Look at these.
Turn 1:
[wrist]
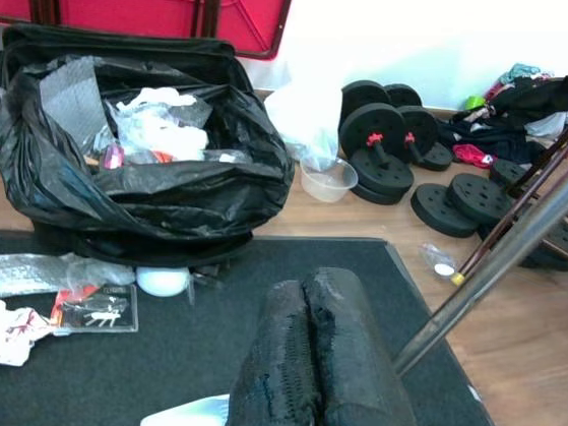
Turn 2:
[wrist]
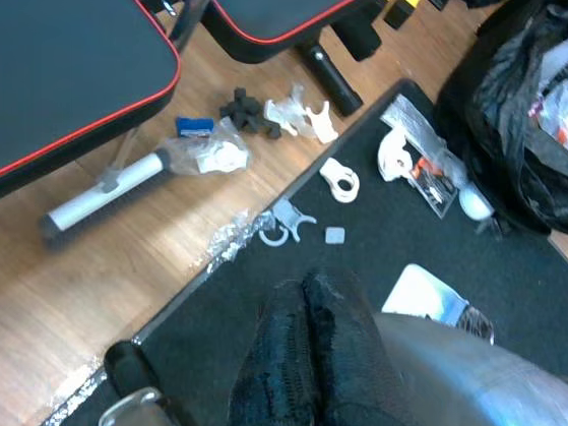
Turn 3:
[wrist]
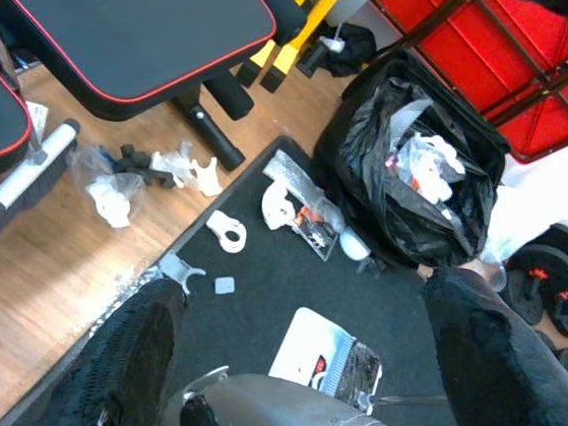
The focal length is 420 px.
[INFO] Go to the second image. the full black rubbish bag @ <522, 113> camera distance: 778 mm
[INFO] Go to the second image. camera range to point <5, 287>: 615 mm
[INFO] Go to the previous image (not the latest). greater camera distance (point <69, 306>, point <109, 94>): Point <69, 306>
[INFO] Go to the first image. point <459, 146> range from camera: 1434 mm
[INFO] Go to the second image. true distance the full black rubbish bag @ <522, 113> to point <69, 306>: 867 mm
